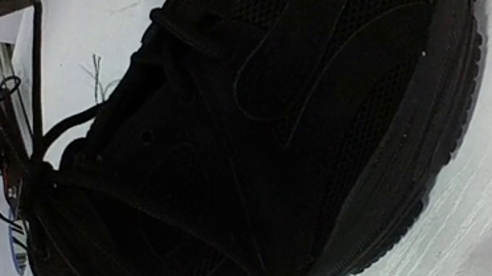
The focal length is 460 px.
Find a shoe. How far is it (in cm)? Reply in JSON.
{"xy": [274, 138], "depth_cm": 11.8}
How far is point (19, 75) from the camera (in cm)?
51.4
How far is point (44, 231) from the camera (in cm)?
11.3
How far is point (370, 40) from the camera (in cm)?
11.4
